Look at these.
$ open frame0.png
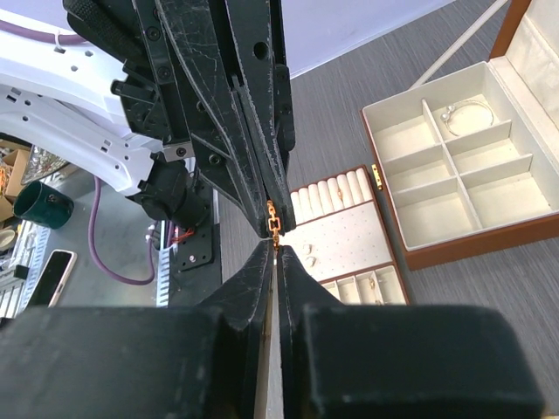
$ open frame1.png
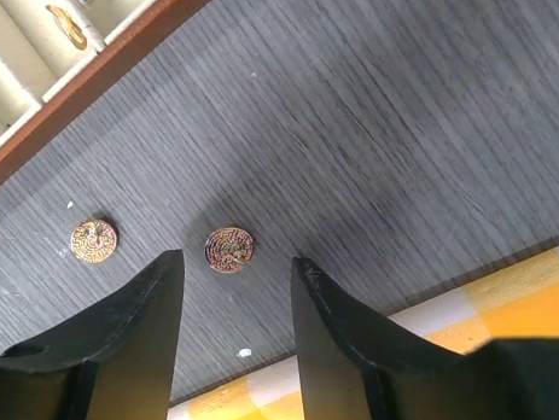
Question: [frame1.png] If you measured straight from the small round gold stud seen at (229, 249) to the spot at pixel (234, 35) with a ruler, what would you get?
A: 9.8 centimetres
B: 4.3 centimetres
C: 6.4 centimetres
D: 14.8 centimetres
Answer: C: 6.4 centimetres

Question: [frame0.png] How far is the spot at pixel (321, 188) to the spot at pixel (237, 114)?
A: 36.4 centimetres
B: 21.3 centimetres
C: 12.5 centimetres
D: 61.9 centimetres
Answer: A: 36.4 centimetres

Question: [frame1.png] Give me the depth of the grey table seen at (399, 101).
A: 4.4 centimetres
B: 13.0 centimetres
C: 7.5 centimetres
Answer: B: 13.0 centimetres

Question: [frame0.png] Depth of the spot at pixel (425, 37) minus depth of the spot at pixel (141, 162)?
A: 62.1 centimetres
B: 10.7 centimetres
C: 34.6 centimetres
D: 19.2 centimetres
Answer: B: 10.7 centimetres

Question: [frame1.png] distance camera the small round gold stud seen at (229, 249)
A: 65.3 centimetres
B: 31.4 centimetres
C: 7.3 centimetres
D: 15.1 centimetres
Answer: D: 15.1 centimetres

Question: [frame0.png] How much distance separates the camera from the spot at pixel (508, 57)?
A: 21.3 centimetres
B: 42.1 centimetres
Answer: B: 42.1 centimetres

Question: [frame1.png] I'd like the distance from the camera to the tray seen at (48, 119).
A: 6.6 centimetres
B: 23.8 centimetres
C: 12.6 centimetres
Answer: C: 12.6 centimetres

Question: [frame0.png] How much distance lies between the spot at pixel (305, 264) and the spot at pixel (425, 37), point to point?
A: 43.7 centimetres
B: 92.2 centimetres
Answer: A: 43.7 centimetres

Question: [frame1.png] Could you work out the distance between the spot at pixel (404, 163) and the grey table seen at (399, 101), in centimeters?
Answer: 1.7 centimetres

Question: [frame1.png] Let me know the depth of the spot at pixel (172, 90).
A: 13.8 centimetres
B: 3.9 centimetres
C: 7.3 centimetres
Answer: A: 13.8 centimetres

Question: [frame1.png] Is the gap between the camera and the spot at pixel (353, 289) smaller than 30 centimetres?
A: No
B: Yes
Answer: B: Yes

